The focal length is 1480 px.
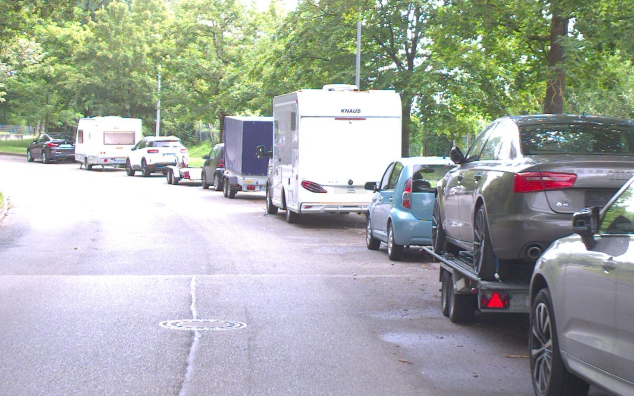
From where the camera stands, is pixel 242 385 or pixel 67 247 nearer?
pixel 242 385

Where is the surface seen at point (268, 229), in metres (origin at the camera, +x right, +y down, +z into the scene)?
(-0.95, 0.62, 29.27)

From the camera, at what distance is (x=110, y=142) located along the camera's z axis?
6860 centimetres

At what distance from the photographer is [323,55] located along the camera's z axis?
146ft

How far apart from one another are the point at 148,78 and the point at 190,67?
1111cm

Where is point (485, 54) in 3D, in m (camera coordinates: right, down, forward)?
(4.35, -3.69, 38.06)

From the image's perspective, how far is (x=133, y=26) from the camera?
7827 centimetres

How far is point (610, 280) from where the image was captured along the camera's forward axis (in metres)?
7.64

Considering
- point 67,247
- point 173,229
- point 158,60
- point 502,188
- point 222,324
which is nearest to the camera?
point 502,188

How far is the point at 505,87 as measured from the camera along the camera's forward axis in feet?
137

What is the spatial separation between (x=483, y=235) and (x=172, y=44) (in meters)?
53.8

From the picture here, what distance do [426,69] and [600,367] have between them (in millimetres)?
35677

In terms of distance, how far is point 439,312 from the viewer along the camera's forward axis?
47.8ft

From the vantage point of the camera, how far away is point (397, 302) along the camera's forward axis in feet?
50.7

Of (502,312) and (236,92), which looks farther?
(236,92)

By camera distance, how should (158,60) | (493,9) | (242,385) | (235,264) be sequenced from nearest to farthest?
(242,385), (235,264), (493,9), (158,60)

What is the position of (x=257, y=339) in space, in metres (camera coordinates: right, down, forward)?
(-0.50, 1.17, 12.30)

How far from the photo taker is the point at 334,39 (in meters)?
41.6

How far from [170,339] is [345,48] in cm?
2928

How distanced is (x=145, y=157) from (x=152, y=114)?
16399 millimetres

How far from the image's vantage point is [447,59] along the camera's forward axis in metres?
39.8

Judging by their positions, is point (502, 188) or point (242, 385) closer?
point (242, 385)

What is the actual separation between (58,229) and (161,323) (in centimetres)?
1619
